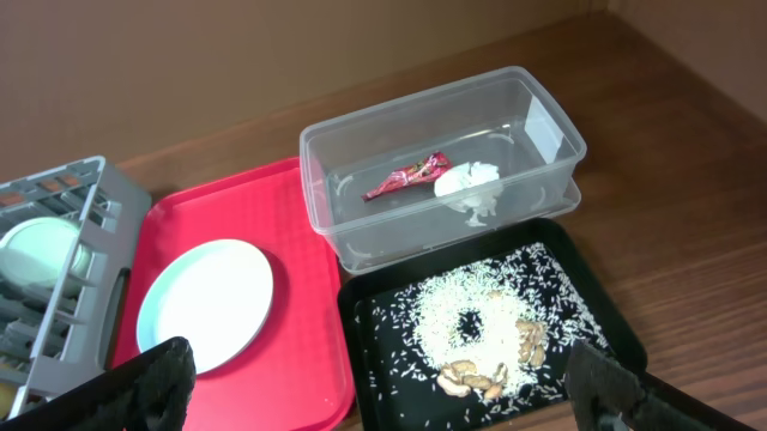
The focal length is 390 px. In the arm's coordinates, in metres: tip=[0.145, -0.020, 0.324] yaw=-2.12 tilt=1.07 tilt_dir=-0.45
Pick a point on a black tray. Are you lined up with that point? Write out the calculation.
Black tray: pixel (427, 405)
Going straight down, the gripper lands: below the picture
Gap right in the picture ≈ -0.012 m
Gap up in the picture ≈ 0.049 m
Picture right, in the arm's axes = (cos(yaw), sin(yaw)) = (cos(-2.12), sin(-2.12)) = (-0.522, -0.853)
Picture up, in the arm's axes = (-sin(yaw), cos(yaw)) = (0.853, -0.522)
Move = gap right * picture right + gap up * picture up = -0.012 * (-0.522, -0.853) + 0.049 * (0.853, -0.522) = (0.048, -0.015) m
Target = tip + move = (0.145, -0.020) + (0.048, -0.015) = (0.193, -0.035) m
Length of the move = sqrt(0.048^2 + (-0.015)^2) = 0.050 m
Lined up (within 0.02 m)? 0.050 >= 0.02, so no
